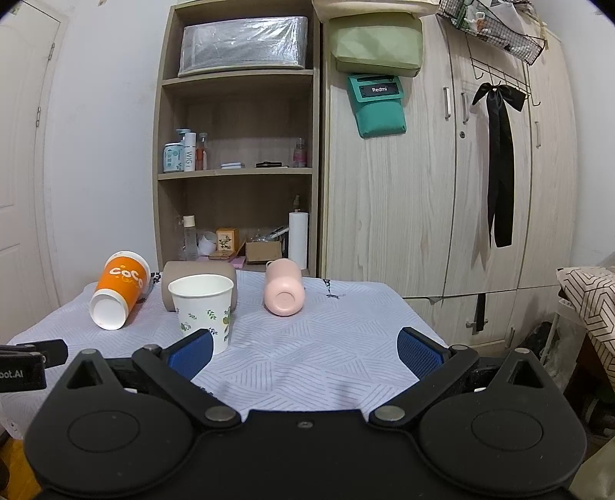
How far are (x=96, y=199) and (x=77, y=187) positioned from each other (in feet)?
0.462

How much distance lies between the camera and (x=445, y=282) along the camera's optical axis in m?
0.807

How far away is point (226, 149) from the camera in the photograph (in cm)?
97.5

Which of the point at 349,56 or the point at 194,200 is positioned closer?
the point at 349,56

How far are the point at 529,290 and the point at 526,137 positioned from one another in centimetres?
58.3

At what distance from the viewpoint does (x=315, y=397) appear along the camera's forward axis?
0.774 ft

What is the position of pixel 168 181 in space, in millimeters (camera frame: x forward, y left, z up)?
(814, 433, 268)

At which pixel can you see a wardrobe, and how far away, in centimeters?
[441, 192], 72.9 centimeters

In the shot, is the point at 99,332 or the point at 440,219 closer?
the point at 99,332

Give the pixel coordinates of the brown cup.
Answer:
[173, 277]

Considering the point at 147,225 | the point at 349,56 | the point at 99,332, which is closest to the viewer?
the point at 99,332

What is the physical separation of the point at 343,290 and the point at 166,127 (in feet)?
2.377

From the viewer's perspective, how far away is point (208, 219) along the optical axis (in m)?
1.034

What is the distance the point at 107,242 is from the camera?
1106 millimetres

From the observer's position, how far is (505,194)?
0.620 m

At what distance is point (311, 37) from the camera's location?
2.150 feet

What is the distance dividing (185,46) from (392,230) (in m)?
0.823

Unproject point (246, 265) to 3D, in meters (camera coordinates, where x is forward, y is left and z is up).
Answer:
(0.918, 0.187, 0.001)

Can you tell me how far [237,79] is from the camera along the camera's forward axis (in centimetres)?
70.0
